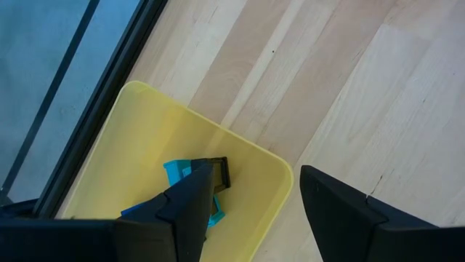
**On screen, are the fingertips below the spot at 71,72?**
Yes.

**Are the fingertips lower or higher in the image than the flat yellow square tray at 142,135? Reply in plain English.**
The fingertips are lower in the image.

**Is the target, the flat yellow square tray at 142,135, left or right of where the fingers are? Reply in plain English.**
The flat yellow square tray at 142,135? left.

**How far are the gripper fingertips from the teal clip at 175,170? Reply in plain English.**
Around 15.3 cm, I'd say.

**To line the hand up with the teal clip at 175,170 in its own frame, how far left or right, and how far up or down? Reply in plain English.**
You'd move 7.2 cm left and 6.4 cm down.

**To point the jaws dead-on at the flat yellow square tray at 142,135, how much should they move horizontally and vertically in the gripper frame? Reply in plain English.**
Shift 12.8 cm left and 4.8 cm down.

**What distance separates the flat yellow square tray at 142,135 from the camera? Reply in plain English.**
29.7 cm or so.

